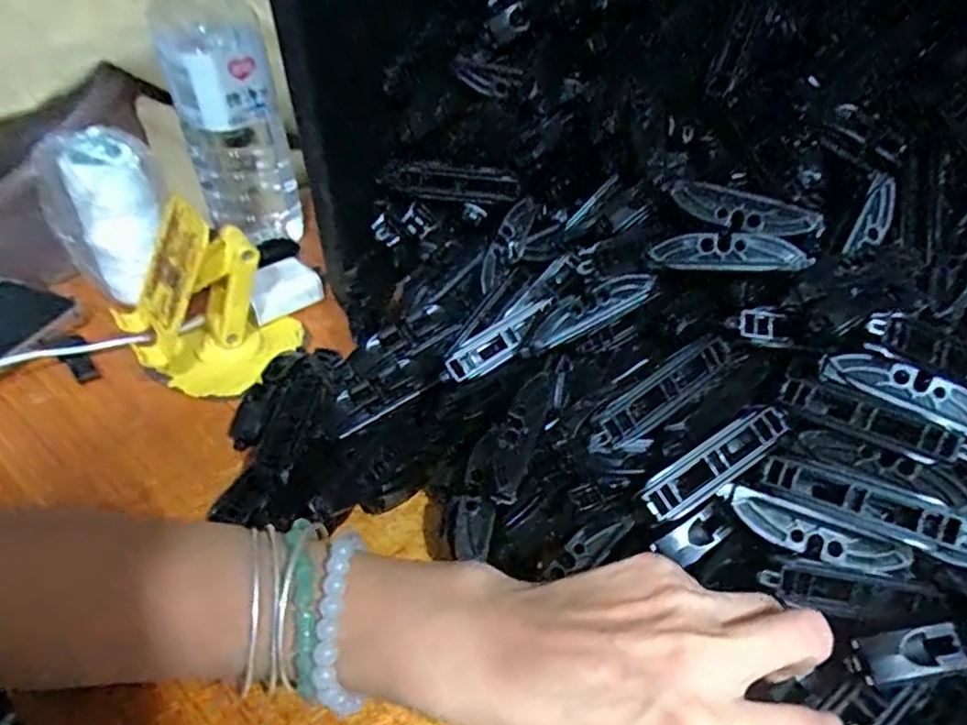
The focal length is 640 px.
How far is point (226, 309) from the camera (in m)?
0.35
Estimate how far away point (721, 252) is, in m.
0.32
